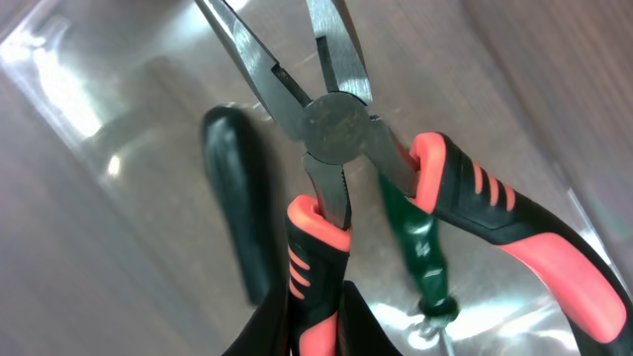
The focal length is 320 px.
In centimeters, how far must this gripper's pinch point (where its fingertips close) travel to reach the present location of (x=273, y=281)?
3.9

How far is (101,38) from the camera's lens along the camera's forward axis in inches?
5.06

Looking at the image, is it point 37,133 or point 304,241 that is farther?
point 37,133

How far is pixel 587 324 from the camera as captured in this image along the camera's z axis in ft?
0.23

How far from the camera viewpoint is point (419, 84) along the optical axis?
127 millimetres

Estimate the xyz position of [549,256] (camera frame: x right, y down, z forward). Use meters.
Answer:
(0.053, 0.018, 0.071)

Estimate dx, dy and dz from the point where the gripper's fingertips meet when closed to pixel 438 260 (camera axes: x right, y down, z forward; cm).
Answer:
(5.3, 0.1, 4.1)

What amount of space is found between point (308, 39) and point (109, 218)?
0.12 meters

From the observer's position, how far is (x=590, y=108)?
127 mm

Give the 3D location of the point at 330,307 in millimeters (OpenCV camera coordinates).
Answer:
(4, 30, 75)

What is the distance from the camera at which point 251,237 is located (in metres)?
0.13

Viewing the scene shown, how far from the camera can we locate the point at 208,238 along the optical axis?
14.5 centimetres

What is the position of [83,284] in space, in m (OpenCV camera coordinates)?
(-0.111, 0.052, 0.153)

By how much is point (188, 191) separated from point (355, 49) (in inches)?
3.92

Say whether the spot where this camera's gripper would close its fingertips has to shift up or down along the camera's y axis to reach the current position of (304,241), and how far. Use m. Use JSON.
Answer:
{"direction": "up", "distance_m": 0.020}

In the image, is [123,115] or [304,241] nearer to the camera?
[304,241]

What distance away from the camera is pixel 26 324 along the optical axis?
15.9cm

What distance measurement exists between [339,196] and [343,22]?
0.04m

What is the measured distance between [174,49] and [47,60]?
5.4 centimetres

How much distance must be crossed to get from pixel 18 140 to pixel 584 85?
237 millimetres

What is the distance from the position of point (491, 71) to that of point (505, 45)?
11mm

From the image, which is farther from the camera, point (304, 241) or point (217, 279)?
point (217, 279)

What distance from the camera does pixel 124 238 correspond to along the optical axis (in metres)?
0.15

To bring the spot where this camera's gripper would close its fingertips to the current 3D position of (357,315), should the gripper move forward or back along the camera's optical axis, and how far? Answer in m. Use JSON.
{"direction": "back", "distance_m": 0.025}

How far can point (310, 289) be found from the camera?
7.4 centimetres
